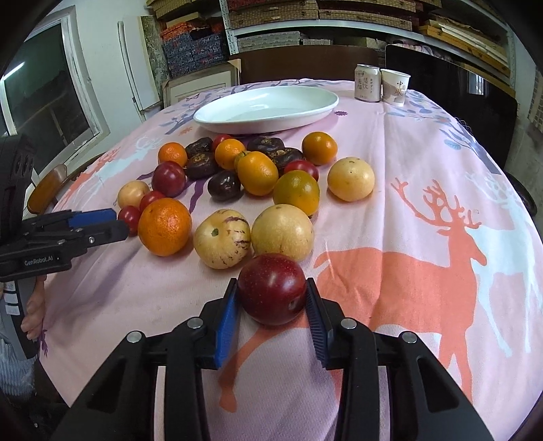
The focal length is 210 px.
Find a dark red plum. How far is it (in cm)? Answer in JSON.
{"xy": [271, 288], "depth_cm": 9.7}
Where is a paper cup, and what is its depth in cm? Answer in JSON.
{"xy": [395, 88], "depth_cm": 32.1}
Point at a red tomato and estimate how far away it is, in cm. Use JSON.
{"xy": [129, 217], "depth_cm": 17.5}
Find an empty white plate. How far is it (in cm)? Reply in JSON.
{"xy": [265, 101], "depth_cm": 38.7}
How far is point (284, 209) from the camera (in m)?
0.130
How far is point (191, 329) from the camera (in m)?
0.070
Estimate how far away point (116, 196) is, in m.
0.249
